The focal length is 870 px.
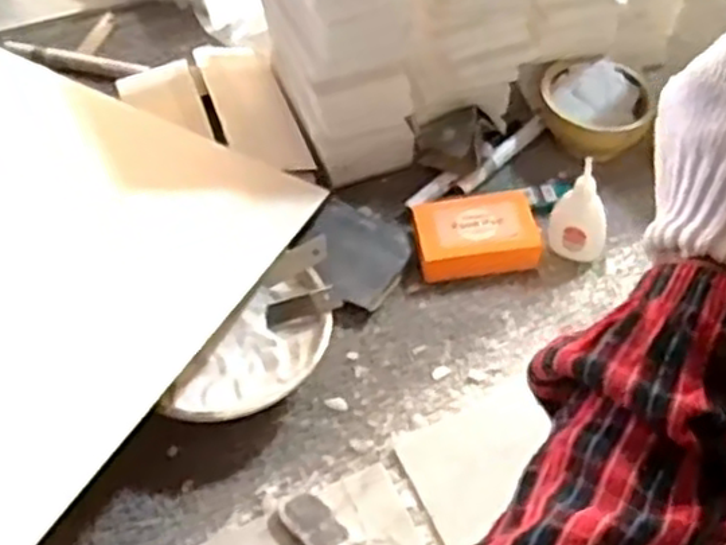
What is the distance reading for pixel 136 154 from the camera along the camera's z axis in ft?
2.260

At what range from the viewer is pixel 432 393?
0.616m

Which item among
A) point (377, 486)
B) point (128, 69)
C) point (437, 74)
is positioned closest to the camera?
point (377, 486)

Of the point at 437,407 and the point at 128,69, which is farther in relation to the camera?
the point at 128,69

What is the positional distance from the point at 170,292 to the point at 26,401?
11.9 cm

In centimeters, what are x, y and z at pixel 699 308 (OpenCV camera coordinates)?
(12.3, 1.3, 30.7)

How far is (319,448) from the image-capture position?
59.3 centimetres

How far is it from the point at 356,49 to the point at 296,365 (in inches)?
9.44

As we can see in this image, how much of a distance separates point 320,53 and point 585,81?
0.252 m

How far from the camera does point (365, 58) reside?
2.173 feet

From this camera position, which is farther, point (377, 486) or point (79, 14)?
point (79, 14)

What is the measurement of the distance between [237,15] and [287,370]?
0.420m

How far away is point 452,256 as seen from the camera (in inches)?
26.23

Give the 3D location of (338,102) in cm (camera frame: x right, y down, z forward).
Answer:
(-1.7, -13.1, 68.2)

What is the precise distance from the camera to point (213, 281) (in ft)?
1.963

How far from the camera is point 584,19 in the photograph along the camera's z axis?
0.733 metres

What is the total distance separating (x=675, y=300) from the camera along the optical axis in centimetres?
30.9

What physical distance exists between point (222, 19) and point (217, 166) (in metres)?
0.228

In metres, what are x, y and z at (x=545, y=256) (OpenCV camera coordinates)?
(0.146, -0.013, 0.681)

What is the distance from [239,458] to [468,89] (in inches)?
13.82

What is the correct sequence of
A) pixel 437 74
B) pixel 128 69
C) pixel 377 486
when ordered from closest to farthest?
pixel 377 486 < pixel 437 74 < pixel 128 69

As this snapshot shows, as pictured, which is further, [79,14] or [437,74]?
[79,14]

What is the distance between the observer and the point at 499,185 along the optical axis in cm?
75.0
